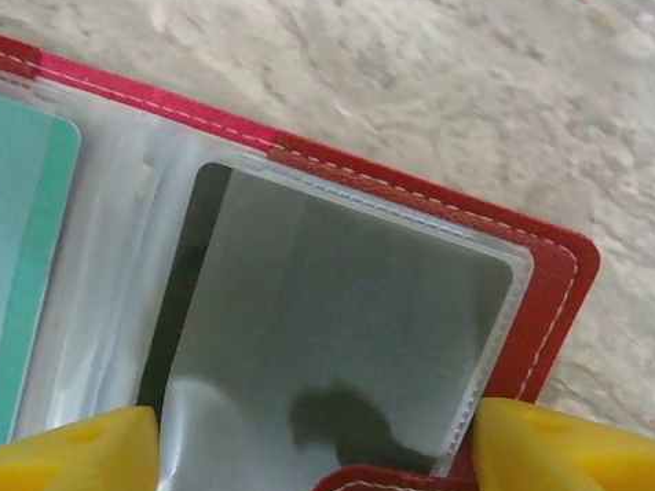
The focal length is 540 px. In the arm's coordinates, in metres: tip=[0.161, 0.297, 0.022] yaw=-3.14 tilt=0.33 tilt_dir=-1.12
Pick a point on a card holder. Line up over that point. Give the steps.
Card holder: pixel (313, 307)
Spot straight below the gripper: (316, 426)
Offset right in the picture ≈ 0.000 m
Offset up in the picture ≈ 0.022 m
Picture right, in the arm's axes = (cos(yaw), sin(yaw)) = (cos(-3.14), sin(-3.14)) = (-1.000, -0.002)
Picture up, in the arm's axes = (-sin(yaw), cos(yaw)) = (0.002, -1.000)
Move = offset right × picture right + offset up × picture up = 0.000 × (-1.000, -0.002) + 0.022 × (0.002, -1.000) = (0.000, -0.022) m
New position = tip + move = (0.161, 0.297) + (0.000, -0.022) = (0.161, 0.275) m
Length of the move = √(0.000² + (-0.022)²) = 0.022 m
Lined up to begin with (within 0.02 m)? 0.022 ≥ 0.02, so no
